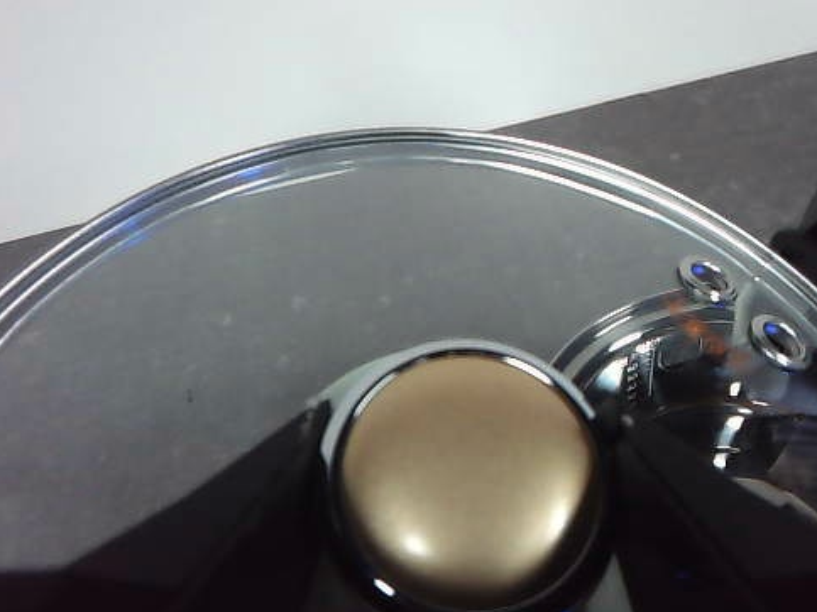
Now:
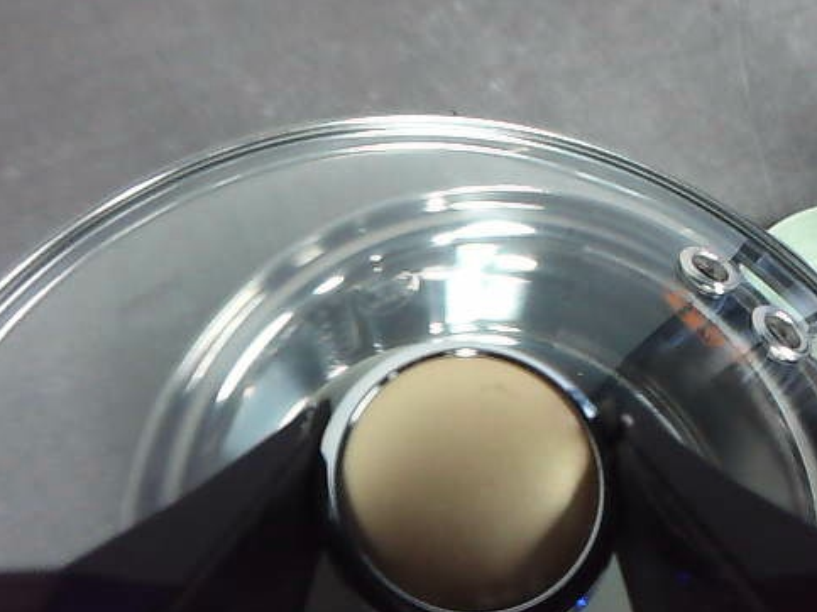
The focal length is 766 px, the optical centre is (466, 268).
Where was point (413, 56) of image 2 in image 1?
hidden
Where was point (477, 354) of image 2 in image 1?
moved
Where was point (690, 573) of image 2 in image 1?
on the gripper
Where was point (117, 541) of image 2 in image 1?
on the gripper
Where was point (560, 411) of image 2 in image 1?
moved
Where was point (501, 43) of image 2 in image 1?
[766, 212]
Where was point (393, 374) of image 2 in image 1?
moved
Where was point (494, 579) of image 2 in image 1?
moved
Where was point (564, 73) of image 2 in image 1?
out of view
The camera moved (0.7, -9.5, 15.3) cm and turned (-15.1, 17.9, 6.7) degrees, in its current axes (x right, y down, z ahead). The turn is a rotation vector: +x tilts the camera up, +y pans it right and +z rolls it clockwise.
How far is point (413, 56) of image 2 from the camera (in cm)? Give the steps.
Match in image 1: hidden, so can't triangulate
Depth by eye ≈ 55.2 cm
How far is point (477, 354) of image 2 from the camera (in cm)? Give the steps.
Match in image 1: it moved, so can't triangulate
Depth by eye ≈ 11.3 cm
